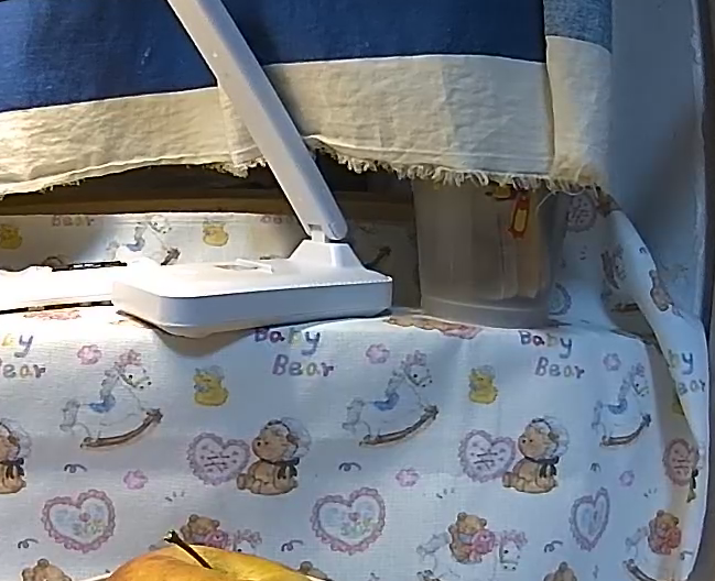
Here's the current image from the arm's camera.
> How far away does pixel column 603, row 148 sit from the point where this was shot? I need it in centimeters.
About 25.8 cm
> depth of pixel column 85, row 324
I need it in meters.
About 0.299 m
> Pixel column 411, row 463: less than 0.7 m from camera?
Yes
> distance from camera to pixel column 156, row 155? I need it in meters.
About 0.399 m
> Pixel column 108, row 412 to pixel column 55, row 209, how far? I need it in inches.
About 6.7 in
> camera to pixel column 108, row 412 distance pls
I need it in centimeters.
About 29.0 cm
